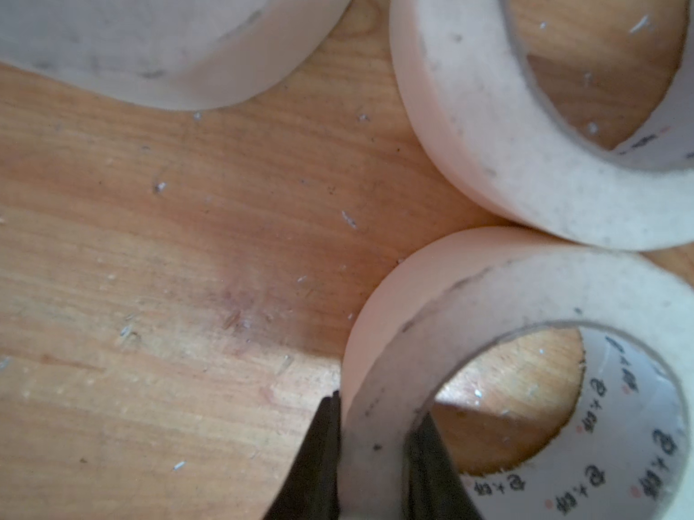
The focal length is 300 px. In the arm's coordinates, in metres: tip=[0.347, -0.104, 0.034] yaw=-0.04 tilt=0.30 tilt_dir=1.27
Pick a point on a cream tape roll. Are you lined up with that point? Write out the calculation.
Cream tape roll: pixel (644, 455)
Where the gripper would land: (369, 412)
Gap right in the image ≈ 0.082 m
Gap up in the image ≈ -0.011 m
Image right, in the arm's axes = (cos(yaw), sin(yaw)) = (cos(-0.04), sin(-0.04)) = (0.999, -0.040)
Image up, in the arm's axes = (-sin(yaw), cos(yaw)) = (0.040, 0.999)
Move = gap right × image right + gap up × image up = 0.082 × (0.999, -0.040) + (-0.011) × (0.040, 0.999) = (0.081, -0.014) m
Goal = tip + move = (0.347, -0.104) + (0.081, -0.014) = (0.428, -0.118) m
Length of the move = √(0.081² + (-0.014)²) = 0.082 m
Lined up (within 0.02 m)? 0.082 ≥ 0.02, so no
